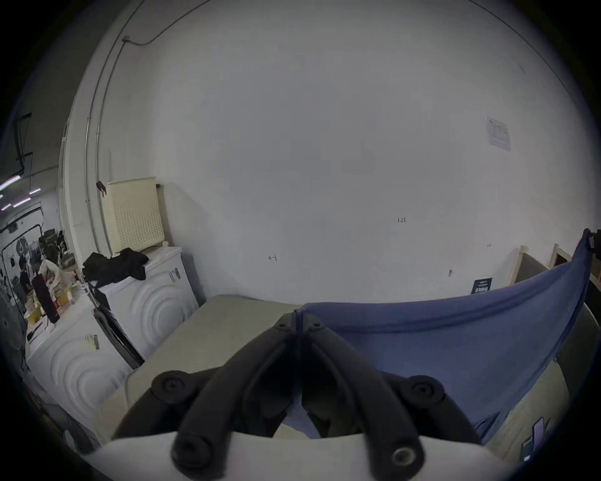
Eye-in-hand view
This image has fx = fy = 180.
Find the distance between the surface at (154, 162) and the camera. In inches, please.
36.9 in
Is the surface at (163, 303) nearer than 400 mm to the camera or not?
no
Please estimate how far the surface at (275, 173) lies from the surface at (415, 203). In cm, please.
66.1 cm
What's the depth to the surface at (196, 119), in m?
0.777 m
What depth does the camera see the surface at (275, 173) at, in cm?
79.1 cm
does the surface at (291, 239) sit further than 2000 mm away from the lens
no
